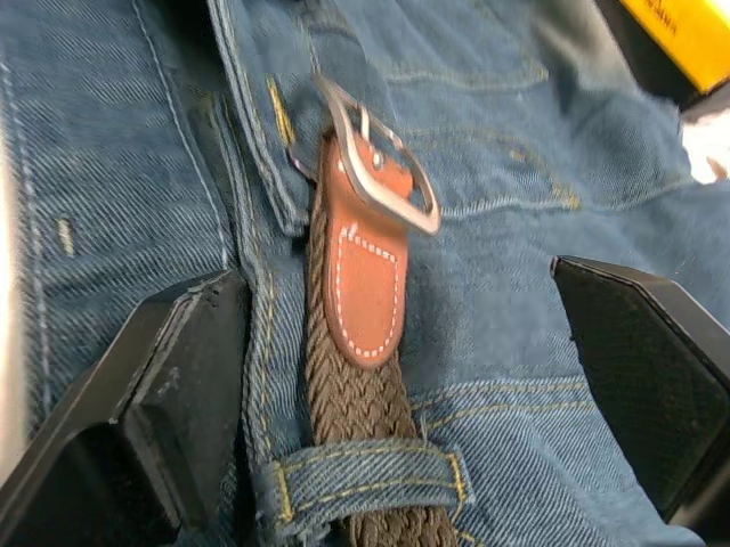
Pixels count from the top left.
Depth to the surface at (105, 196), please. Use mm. 98 mm
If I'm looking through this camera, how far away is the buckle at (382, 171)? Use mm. 115 mm
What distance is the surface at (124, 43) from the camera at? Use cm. 12 cm
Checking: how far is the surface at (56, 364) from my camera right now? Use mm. 79 mm
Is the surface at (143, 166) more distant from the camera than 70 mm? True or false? True
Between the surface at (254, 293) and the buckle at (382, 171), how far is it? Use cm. 4 cm
